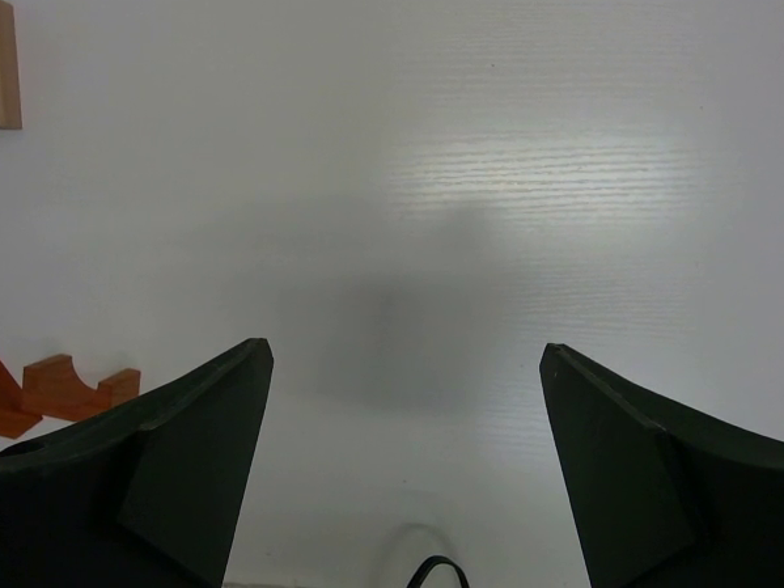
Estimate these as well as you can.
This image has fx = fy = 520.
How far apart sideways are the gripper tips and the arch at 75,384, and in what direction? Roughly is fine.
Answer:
0.22 m left
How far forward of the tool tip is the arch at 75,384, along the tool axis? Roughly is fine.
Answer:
0.09 m
